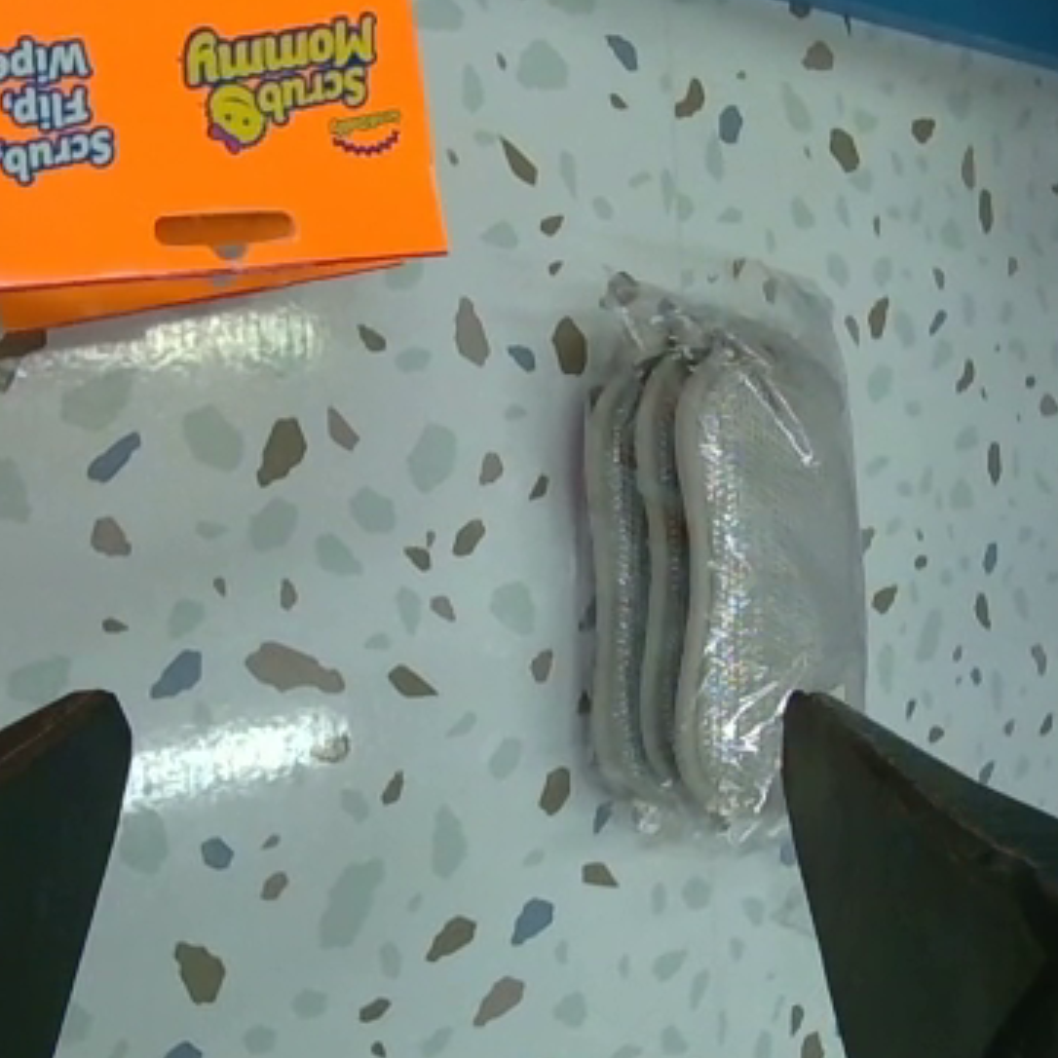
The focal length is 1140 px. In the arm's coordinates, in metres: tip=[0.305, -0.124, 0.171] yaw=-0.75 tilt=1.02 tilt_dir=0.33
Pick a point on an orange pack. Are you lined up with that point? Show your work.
Orange pack: pixel (127, 33)
Spot straight below the gripper: (71, 628)
Error right in the image ≈ -0.017 m (measured in the arm's xy plane; from this camera angle, the point appears right of the landing spot)
Error up in the image ≈ 0.111 m
Image right, in the arm's axes = (cos(yaw), sin(yaw)) = (cos(-0.75), sin(-0.75)) = (0.732, -0.682)
Image up, in the arm's axes = (-sin(yaw), cos(yaw)) = (0.682, 0.732)
Move = error right × image right + error up × image up = -0.017 × (0.732, -0.682) + 0.111 × (0.682, 0.732) = (0.063, 0.093) m
Goal = tip + move = (0.305, -0.124) + (0.063, 0.093) = (0.368, -0.031) m
Length of the move = √(0.063² + 0.093²) = 0.112 m
Lined up (within 0.02 m)? 0.112 ≥ 0.02, so no
